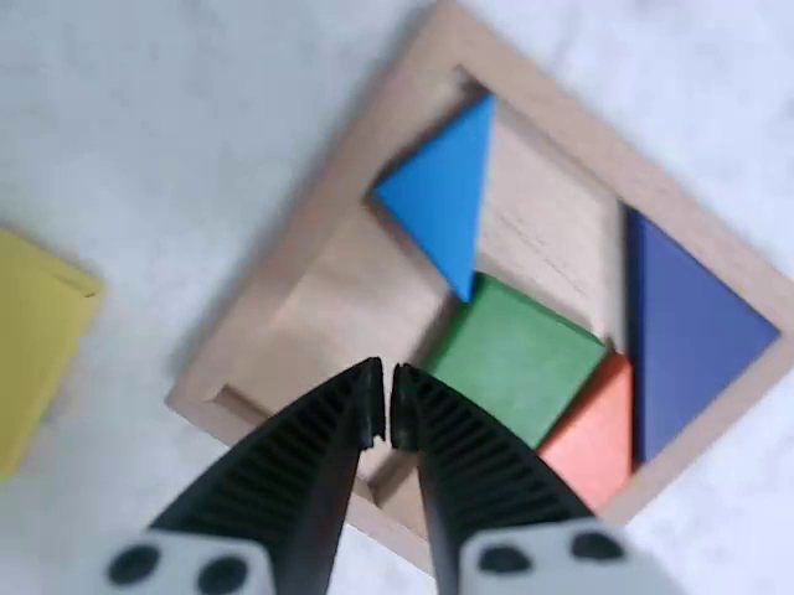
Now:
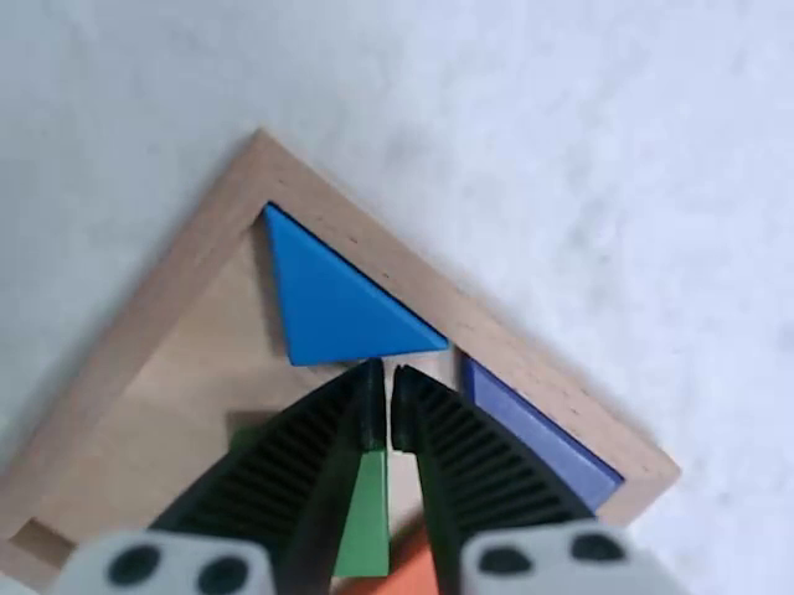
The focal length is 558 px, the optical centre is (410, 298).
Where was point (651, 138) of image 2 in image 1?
out of view
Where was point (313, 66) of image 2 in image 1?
out of view
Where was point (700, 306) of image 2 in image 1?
out of view
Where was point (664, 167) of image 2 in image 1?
out of view
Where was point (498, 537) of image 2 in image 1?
on the gripper
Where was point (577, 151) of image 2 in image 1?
out of view
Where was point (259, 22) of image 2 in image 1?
out of view
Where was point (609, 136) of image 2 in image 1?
out of view
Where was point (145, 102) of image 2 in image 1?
out of view
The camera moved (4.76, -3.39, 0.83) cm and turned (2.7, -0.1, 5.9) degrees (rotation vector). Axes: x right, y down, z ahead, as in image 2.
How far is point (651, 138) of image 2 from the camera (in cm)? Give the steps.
In image 1: out of view, so can't triangulate
Estimated depth: about 11.6 cm
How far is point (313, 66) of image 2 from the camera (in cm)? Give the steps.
In image 1: out of view, so can't triangulate
Estimated depth: about 11.1 cm
